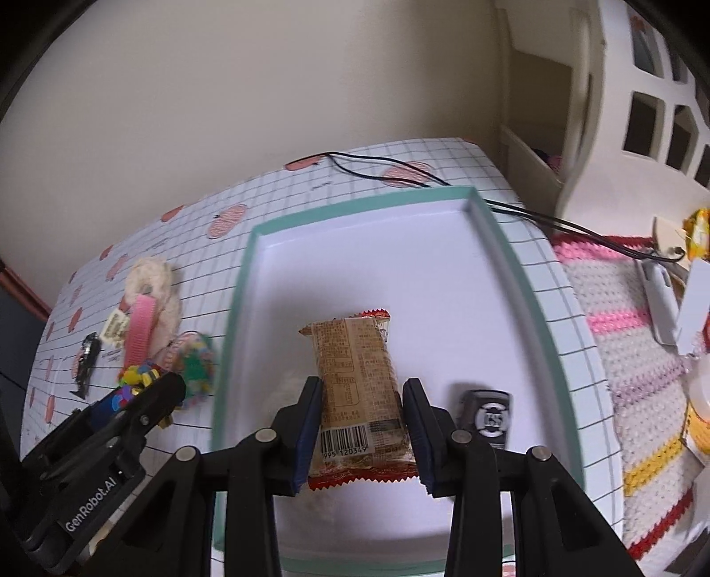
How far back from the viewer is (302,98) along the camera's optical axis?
0.337 metres

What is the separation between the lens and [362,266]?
0.241 metres

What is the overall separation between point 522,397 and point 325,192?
312mm

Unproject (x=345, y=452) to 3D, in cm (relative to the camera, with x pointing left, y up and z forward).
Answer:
(0.6, -5.7, 10.1)

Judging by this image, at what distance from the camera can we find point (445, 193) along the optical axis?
0.245 metres

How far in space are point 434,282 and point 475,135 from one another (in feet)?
1.231

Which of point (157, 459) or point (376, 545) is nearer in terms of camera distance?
point (376, 545)

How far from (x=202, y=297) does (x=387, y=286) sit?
20.7cm

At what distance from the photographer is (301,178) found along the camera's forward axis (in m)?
0.361

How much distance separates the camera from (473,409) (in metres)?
0.137

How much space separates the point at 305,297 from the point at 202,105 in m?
0.421

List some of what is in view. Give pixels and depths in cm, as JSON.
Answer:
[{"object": "black key fob", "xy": [486, 417], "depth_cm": 13.0}, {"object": "brown snack packet", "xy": [357, 386], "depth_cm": 12.0}]

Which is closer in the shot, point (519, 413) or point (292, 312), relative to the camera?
point (519, 413)

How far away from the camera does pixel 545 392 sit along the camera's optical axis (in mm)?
149

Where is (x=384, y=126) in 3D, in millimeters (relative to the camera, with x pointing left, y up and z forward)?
(-41, 320, 387)

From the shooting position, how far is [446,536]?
0.395 feet

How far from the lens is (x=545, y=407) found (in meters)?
0.146

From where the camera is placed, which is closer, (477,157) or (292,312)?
(292,312)
